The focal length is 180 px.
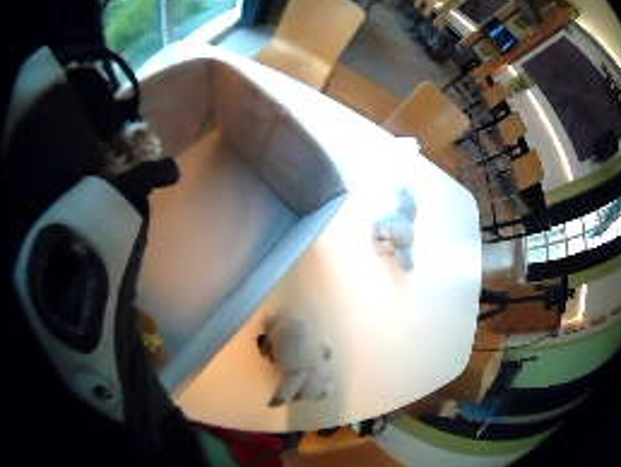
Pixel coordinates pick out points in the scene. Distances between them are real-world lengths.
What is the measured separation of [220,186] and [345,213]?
0.219 metres

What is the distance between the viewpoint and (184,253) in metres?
0.224

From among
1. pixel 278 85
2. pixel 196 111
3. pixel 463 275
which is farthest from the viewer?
pixel 463 275

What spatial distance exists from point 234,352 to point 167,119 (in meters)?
0.322

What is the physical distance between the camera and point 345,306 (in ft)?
1.016

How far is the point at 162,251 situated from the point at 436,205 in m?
0.640

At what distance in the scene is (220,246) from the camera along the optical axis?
0.245 meters

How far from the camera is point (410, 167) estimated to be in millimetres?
432

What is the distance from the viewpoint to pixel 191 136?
0.706 feet

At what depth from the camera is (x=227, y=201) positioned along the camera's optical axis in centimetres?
25.6

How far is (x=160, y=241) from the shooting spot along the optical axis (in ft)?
0.689

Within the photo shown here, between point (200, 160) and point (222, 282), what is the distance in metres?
0.187

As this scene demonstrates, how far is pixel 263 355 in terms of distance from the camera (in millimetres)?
245

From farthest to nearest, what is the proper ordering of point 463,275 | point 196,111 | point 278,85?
point 463,275 > point 278,85 > point 196,111

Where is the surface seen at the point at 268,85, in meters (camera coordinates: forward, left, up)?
(0.300, 0.096, 0.307)

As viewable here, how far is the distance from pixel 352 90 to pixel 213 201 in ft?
6.206

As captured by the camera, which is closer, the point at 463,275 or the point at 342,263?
the point at 342,263

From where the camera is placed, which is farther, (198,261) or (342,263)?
(342,263)

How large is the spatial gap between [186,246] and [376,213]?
1.128 ft

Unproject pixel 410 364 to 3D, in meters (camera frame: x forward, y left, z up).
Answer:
(0.348, -0.231, -0.329)

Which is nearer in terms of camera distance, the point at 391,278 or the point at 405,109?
the point at 391,278

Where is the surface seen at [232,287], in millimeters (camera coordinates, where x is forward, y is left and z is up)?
(242, 109, -77)

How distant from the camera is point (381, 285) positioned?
1.132ft
